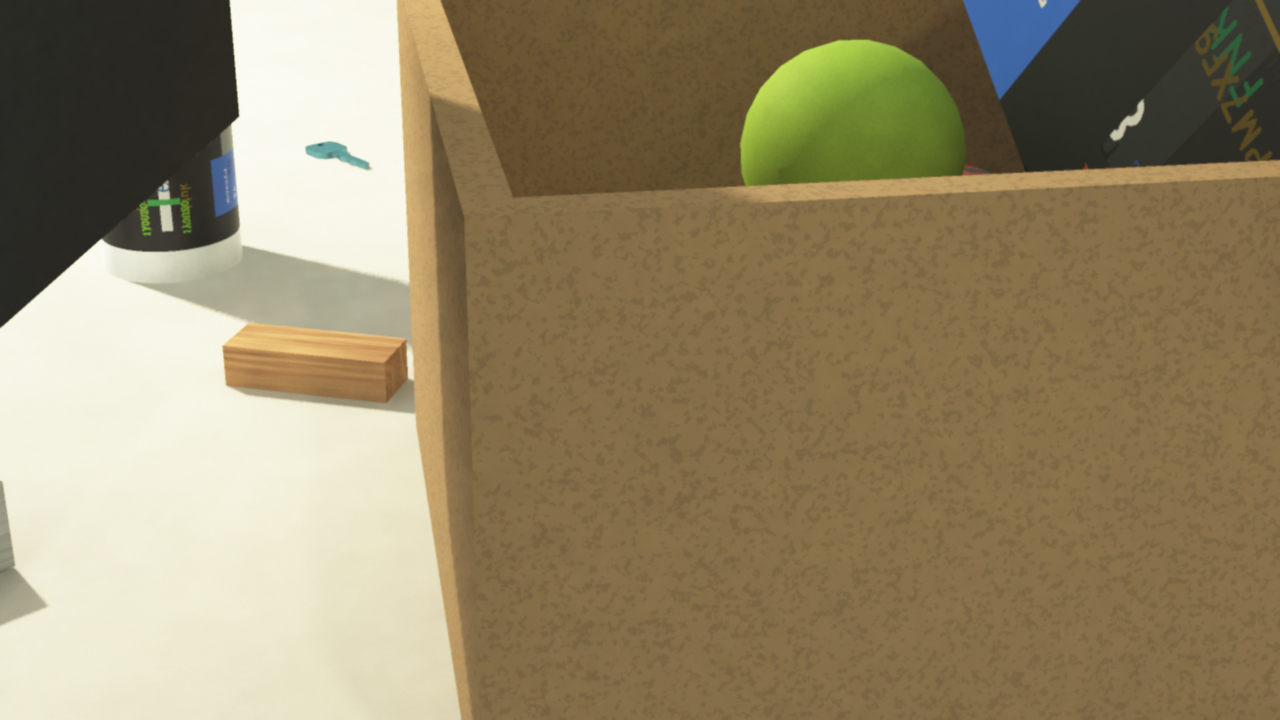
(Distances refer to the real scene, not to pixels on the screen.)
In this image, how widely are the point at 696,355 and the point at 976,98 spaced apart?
0.965 ft

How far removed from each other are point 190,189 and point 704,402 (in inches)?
18.03

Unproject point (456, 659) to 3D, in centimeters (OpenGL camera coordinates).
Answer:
(-5.1, -8.4, -50.0)

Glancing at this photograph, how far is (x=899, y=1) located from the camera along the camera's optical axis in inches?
24.64

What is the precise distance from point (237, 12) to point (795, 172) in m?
0.895

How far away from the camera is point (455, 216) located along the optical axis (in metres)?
0.392

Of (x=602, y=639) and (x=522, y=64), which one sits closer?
(x=602, y=639)

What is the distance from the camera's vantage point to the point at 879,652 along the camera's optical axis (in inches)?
16.89

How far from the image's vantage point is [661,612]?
0.413 meters

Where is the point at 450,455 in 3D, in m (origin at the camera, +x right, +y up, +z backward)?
(-0.050, -0.025, -0.467)

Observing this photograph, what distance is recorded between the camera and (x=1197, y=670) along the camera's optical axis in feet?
1.472

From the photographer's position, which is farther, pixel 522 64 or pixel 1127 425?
pixel 522 64

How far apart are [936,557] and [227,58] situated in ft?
0.820

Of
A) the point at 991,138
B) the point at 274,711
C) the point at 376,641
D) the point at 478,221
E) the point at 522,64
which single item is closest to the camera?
the point at 478,221

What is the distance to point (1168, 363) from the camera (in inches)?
16.20

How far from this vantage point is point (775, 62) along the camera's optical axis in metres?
0.627

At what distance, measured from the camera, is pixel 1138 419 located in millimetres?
416
